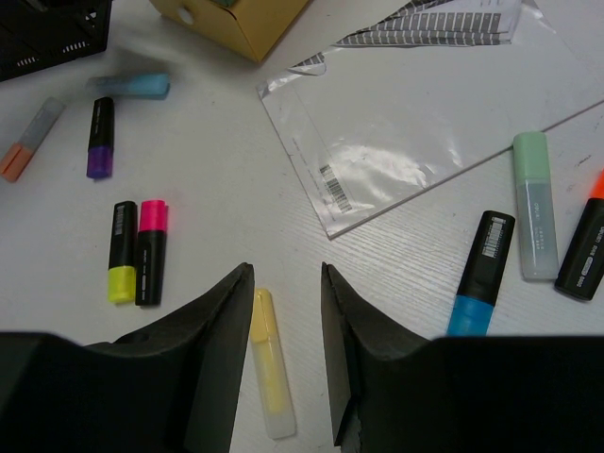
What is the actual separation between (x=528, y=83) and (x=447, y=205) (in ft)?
0.43

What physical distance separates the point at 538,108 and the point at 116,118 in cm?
44.6

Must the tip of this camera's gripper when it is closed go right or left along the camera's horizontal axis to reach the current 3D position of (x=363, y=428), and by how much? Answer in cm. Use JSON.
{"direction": "right", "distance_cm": 1.7}

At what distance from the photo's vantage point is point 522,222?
0.931 ft

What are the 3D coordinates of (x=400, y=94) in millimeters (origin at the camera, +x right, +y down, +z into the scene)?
(92, -129, 345)

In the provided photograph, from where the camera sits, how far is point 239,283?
118mm

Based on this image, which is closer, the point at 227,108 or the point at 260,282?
the point at 260,282

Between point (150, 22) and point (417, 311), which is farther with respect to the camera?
point (150, 22)

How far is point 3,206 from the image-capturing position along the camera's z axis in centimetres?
45.2

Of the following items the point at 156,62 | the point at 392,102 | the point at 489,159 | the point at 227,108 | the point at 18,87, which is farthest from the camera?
the point at 18,87

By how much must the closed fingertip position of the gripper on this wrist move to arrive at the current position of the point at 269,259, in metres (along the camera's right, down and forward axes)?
(-0.024, 0.008, 0.190)

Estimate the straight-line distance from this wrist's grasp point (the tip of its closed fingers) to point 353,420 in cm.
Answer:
8.6

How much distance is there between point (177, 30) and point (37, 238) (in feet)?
0.99

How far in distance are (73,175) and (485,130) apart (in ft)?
1.47

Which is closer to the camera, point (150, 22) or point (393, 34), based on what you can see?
point (393, 34)

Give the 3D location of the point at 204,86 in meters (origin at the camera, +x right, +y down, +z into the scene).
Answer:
(-0.112, -0.167, 0.421)

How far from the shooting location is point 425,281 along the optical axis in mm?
298

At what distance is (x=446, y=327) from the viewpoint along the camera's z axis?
0.28 meters

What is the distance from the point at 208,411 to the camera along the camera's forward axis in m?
0.08

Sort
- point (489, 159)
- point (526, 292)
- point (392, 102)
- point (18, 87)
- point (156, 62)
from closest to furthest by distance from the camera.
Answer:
point (526, 292) → point (489, 159) → point (392, 102) → point (156, 62) → point (18, 87)

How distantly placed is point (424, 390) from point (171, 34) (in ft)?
1.74

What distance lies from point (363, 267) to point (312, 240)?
5.2 centimetres

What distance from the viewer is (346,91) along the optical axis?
0.36 meters

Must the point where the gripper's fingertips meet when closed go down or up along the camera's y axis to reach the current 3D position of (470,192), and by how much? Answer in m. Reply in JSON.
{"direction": "up", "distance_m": 0.050}

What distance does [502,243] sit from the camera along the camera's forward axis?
11.02 inches

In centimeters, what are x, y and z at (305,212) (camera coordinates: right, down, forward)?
(0.3, -1.8, 34.3)

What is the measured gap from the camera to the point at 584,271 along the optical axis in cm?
26.0
